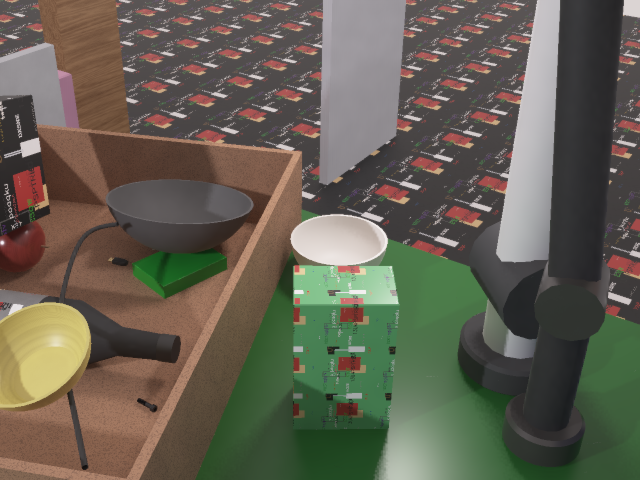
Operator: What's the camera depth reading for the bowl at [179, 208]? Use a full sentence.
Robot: Looking through the camera, the bowl at [179, 208] is about 1145 mm away.
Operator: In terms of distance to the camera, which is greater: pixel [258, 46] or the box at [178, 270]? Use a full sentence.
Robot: Between pixel [258, 46] and the box at [178, 270], the greater distance from the camera belongs to pixel [258, 46].
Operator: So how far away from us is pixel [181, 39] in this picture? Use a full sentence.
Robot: The camera's distance to pixel [181, 39] comes out to 4326 mm.
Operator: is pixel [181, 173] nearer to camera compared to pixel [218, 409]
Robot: no
